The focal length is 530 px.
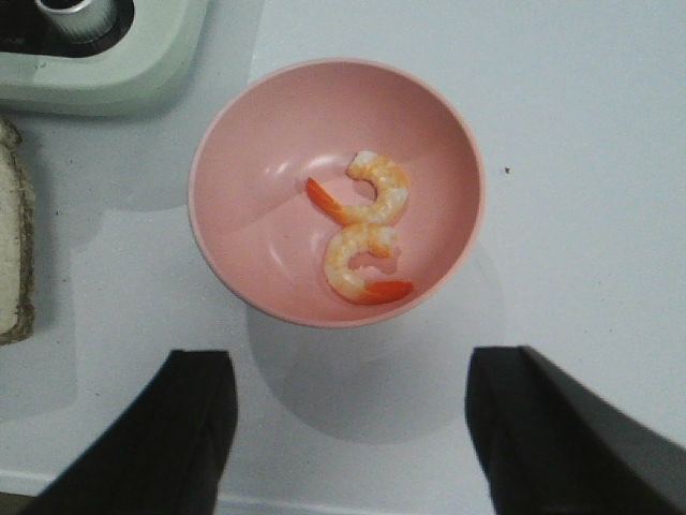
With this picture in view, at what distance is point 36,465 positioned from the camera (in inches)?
10.24

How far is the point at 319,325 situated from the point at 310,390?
0.064m

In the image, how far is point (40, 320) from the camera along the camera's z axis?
28.5 centimetres

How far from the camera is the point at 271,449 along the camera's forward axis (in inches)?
10.21

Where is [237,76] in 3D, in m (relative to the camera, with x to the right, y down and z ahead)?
(-0.064, -0.106, 0.333)

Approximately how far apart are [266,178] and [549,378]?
0.708ft

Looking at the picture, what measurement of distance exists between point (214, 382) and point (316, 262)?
18.2 centimetres

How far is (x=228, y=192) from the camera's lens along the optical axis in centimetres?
26.4

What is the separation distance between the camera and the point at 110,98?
271mm

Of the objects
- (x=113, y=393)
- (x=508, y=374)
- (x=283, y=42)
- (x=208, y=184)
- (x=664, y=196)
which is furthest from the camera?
(x=283, y=42)

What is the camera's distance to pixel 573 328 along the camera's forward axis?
273 mm

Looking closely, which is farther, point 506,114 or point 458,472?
point 506,114

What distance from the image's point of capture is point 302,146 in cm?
29.0

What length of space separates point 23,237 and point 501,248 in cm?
24.5

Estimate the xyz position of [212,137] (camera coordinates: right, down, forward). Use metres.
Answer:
(-0.060, -0.051, 0.250)

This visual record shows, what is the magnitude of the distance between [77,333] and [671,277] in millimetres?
315

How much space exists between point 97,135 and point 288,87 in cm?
13.4

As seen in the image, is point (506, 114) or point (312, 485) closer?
point (312, 485)

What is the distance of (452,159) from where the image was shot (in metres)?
0.259

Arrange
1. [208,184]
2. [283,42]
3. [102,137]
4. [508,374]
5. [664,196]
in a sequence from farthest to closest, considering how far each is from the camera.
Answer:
[283,42], [102,137], [664,196], [208,184], [508,374]

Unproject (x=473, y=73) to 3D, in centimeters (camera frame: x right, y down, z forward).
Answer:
(8.3, -10.6, 32.8)

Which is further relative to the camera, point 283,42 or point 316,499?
point 283,42

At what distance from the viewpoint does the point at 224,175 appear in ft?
0.855
